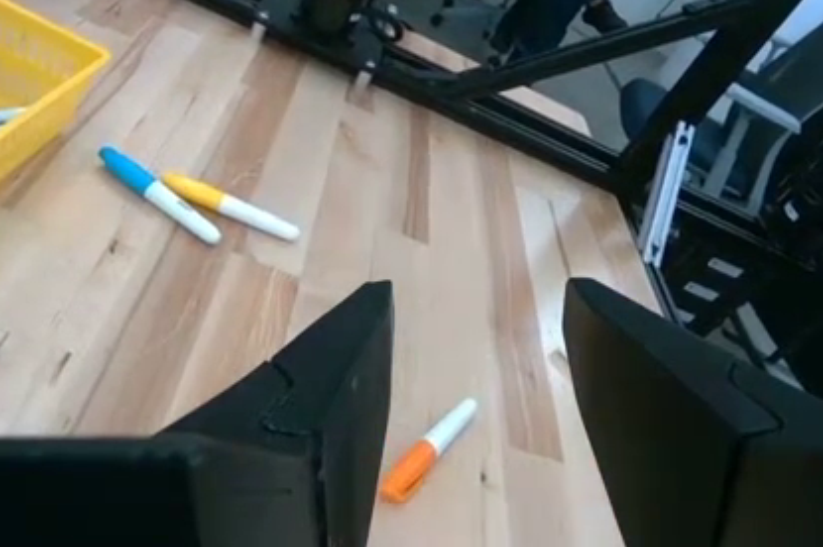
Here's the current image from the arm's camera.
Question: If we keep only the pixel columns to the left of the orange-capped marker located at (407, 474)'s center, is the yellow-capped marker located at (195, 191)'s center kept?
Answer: Yes

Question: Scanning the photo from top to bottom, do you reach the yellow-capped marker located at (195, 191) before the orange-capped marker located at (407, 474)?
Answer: Yes

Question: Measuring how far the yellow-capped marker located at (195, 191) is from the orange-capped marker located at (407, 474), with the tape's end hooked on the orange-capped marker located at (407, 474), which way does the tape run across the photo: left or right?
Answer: Left

